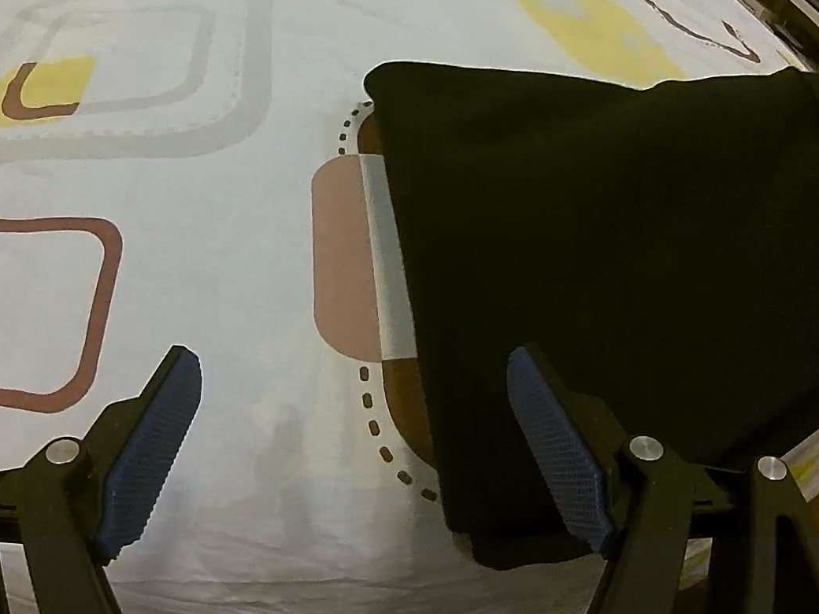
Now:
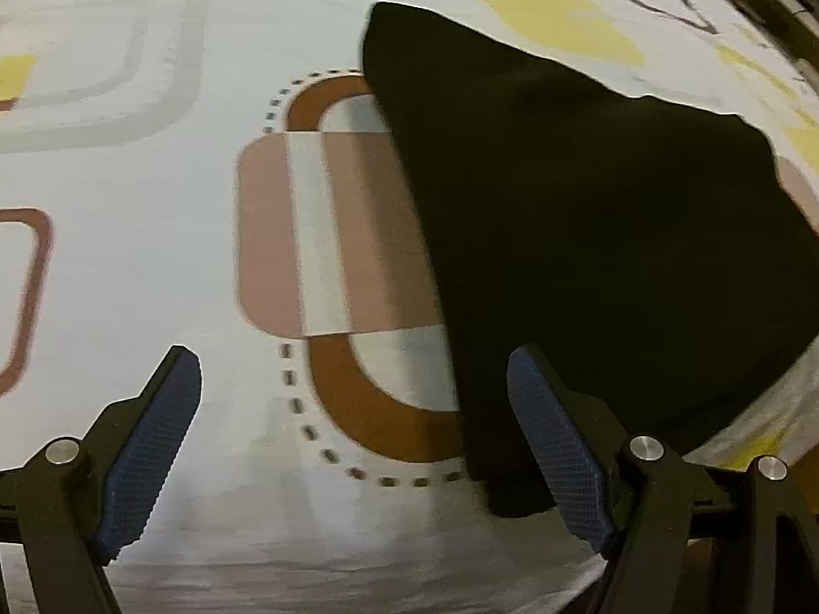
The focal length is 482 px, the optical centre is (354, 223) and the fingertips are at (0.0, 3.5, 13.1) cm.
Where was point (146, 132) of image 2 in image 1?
[216, 145]
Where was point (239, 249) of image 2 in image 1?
[315, 270]
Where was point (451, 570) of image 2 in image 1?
[510, 587]
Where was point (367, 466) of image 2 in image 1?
[436, 489]
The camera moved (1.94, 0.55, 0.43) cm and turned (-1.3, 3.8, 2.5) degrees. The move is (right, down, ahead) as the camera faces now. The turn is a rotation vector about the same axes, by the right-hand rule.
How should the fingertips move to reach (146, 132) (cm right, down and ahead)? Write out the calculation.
In image 1: (216, 145)
Lens distortion: too large to triangulate
Depth ~ 24.2 cm
Right of the camera ~ -11.3 cm
Down from the camera ~ -5.0 cm
From the fingertips = (right, down, depth) - fingertips = (-11.3, -5.0, 24.2) - (0.0, 3.5, 13.1) = (-11.3, -8.5, 11.1) cm
If I closed now, would that point be between the fingertips? no
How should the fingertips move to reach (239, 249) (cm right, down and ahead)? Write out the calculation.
In image 1: (315, 270)
Lens distortion: small
With the camera's turn undone = (315, 270) rotated by (1.3, -3.8, -2.5) degrees = (285, 262)
Shift in x = 285 - 239 = 46 px
Pixels from centre = 285 - 354 = -69 px
Depth = (focal length * move right - pixels from centre * move ahead) / shift = (482 * 1.94 - (-69) * 0.43) / 46 = (935.08 - (-29.67)) / 46 = 964.75 / 46 = 21.0 cm
Right of the camera = (x - centre x) * depth / focal length = (239 - 354) * 21.0 / 482 = -5.0 cm
Down from the camera = (y - centre y) * depth / focal length = (249 - 223) * 21.0 / 482 = 1.1 cm
From the fingertips = (right, down, depth) - fingertips = (-5.0, 1.1, 21.0) - (0.0, 3.5, 13.1) = (-5.0, -2.4, 7.9) cm
If I closed now, would that point be between the fingertips? no
